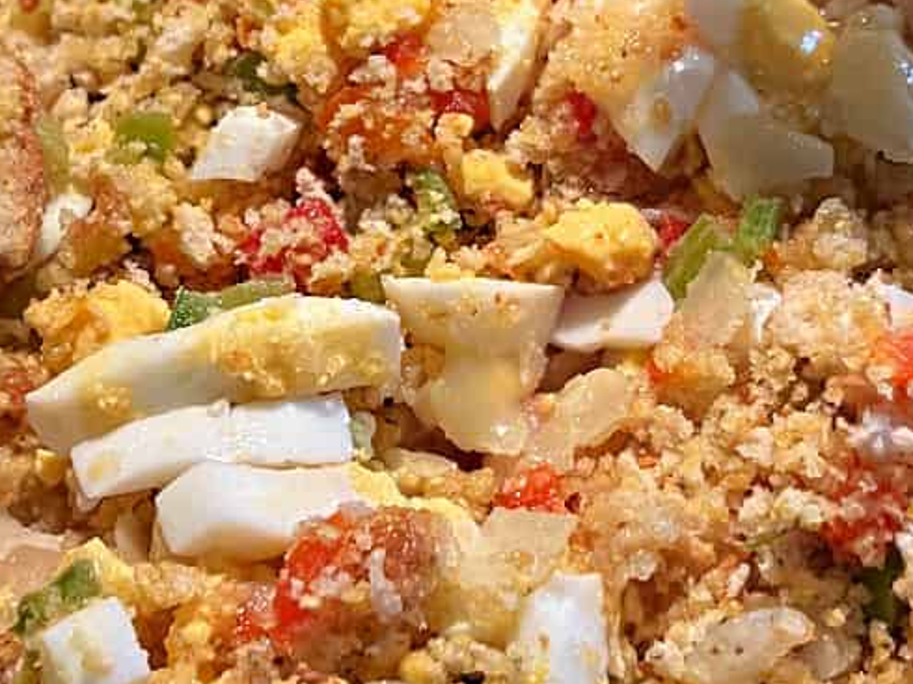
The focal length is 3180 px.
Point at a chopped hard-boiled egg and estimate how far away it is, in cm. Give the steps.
Position in the image: (222, 366)
Opposite edges: (27, 410), (401, 328)
Apparent span = sqrt((401 - 27)^2 + (410 - 328)^2) = 383 px
Real span: about 3.6 cm
Depth = focal length * real span / apparent span = 3180 * 3.6 / 383 = 29.9 cm
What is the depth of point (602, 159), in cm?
31.7
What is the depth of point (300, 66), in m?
0.313
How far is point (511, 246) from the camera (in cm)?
30.8
